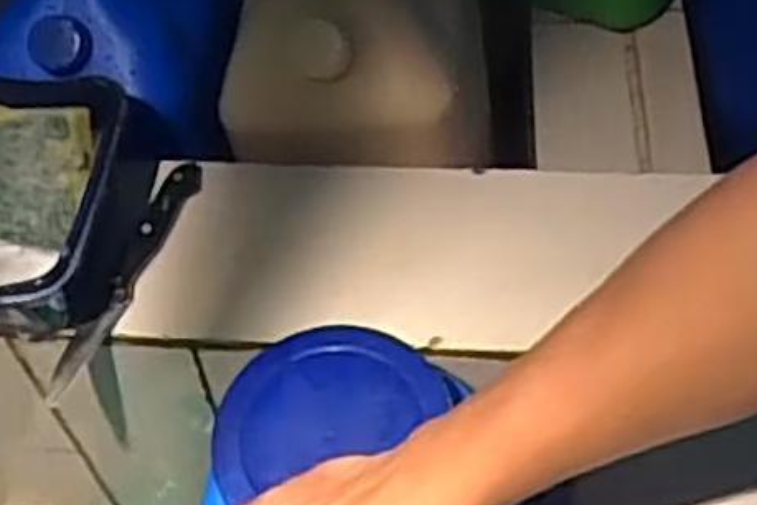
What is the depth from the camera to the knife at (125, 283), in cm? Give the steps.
Edges: (195, 163), (49, 404)
True size across the line of sight ≈ 17.7 cm
Size in pixels = √((195 - 49)² + (404 - 163)²) = 282 px
Focal length ≈ 1090 px
Depth = focal length × true size / size in pixels = 1090 × 17.7 / 282 = 68.4 cm
